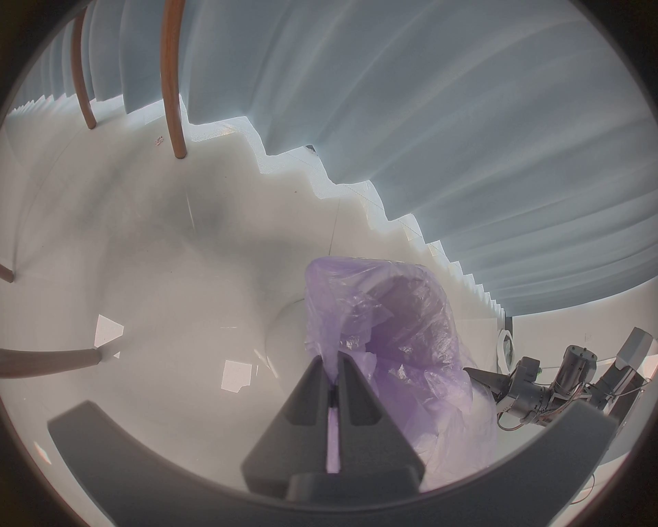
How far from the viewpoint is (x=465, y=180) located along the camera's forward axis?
0.311 metres

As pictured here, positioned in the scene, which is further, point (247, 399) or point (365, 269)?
point (247, 399)

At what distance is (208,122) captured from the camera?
0.294 metres

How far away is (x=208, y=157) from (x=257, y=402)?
1.690 feet

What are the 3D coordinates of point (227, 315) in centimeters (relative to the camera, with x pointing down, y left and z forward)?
(9.2, 17.9, 28.2)

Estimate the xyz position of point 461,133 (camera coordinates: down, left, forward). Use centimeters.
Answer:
(-28.8, -29.5, 28.1)

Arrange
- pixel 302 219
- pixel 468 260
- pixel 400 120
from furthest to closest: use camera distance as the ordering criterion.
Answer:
1. pixel 468 260
2. pixel 302 219
3. pixel 400 120

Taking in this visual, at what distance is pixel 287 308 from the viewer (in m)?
0.341

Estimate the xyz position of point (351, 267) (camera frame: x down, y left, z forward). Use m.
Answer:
(0.003, -0.017, 0.132)

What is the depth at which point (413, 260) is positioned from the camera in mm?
603

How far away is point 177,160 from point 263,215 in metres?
0.238

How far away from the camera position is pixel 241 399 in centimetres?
25.6

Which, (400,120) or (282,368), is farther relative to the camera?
(282,368)

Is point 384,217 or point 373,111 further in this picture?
point 384,217

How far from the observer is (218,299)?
28.1cm

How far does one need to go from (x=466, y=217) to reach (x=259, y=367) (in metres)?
0.682

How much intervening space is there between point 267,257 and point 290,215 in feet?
0.371

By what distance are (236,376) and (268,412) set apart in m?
0.099

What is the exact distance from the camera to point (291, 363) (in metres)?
0.320

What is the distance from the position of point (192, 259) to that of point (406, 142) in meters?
0.503

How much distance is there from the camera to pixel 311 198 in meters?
0.428

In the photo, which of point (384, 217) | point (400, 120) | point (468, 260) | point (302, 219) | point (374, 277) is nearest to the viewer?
point (374, 277)

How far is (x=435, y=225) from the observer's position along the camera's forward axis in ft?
1.844
